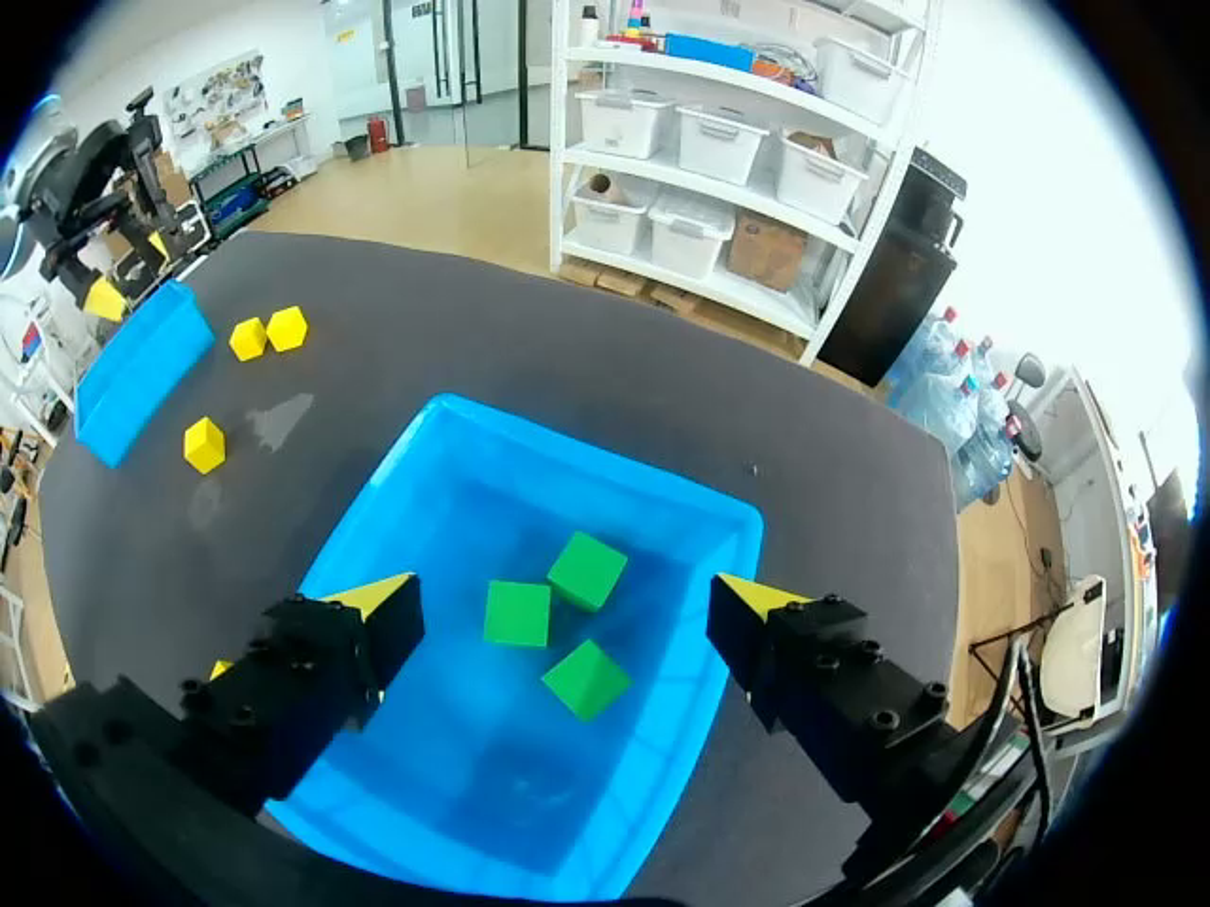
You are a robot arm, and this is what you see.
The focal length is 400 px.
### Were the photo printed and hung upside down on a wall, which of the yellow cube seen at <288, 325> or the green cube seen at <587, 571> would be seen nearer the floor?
the yellow cube

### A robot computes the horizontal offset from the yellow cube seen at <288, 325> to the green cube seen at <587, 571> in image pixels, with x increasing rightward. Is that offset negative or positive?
positive

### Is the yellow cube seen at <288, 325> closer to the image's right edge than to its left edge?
no

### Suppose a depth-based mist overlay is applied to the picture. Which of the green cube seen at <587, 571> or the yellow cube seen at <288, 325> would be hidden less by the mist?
the green cube

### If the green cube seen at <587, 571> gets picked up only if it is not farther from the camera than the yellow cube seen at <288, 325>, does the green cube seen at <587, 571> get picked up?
yes

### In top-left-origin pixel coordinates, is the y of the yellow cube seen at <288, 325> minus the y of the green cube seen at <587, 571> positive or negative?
negative

